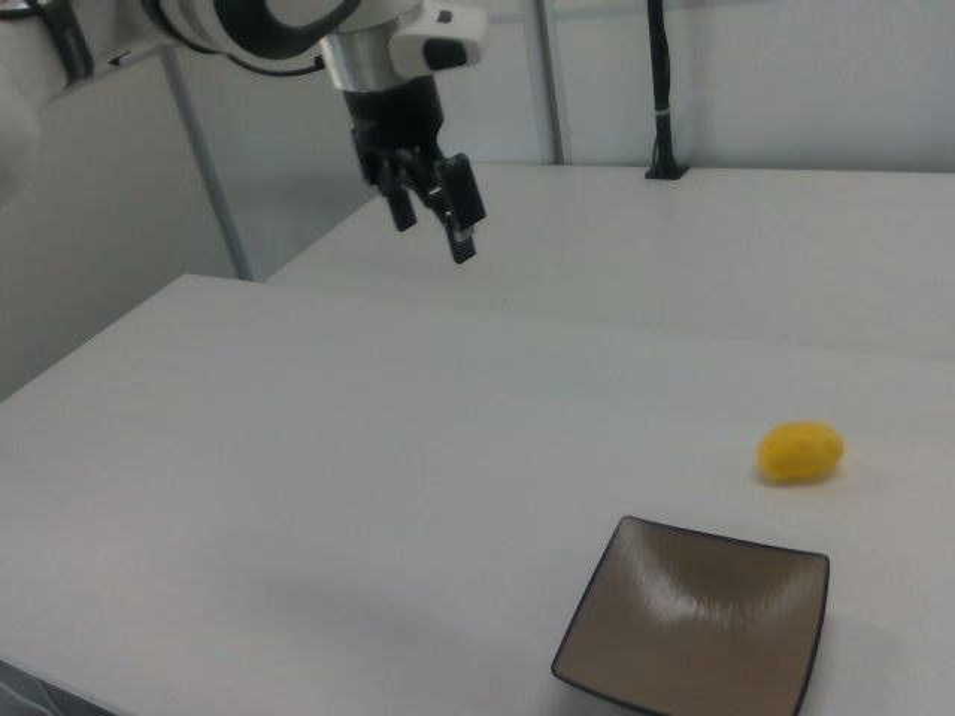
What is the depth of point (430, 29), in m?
0.67
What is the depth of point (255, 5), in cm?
57.9
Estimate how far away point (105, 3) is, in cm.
62.6
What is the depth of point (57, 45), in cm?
60.5
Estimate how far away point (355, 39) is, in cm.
66.8
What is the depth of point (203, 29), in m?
0.61
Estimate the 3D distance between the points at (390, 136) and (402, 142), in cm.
1.1
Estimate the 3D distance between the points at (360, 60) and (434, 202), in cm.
13.4
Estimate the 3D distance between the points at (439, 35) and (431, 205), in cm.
14.2
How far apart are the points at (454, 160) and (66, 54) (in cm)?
28.7
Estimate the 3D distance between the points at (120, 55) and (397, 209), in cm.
27.9
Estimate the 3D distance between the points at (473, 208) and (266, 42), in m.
0.23
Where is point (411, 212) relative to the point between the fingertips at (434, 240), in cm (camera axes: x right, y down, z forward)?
-2.4, -3.0, 2.4
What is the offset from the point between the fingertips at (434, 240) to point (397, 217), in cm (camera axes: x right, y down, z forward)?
-3.6, -2.5, 1.7
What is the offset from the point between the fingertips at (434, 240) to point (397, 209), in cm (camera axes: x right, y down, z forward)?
-3.6, -3.1, 1.3
